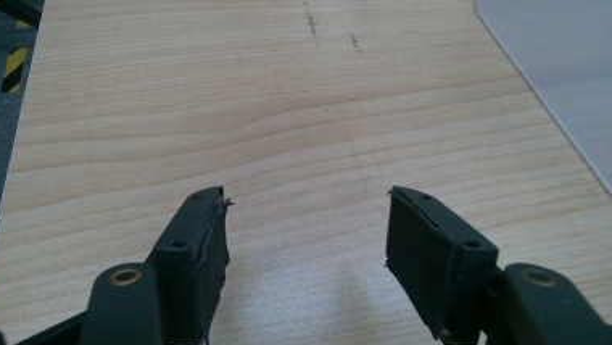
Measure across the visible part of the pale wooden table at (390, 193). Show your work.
Real size ≈ 24.8 cm
Edge pixels: (5, 193), (604, 193)
Apparent size = 604 − 5 = 599 px
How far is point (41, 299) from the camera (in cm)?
12.1
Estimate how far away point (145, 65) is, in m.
0.18
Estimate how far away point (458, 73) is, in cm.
18.0
